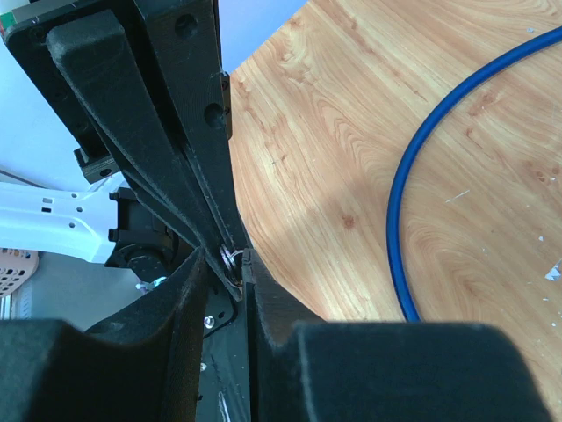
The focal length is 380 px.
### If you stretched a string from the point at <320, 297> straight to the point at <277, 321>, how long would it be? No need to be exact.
0.33 m.

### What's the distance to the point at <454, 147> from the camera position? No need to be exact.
0.38 m.

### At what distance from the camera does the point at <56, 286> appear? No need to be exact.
0.68 m.

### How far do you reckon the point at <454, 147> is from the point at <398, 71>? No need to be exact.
0.12 m.

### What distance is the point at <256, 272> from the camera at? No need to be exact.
0.12 m.

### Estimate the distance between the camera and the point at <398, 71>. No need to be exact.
0.44 m.

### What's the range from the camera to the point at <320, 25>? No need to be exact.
0.54 m.

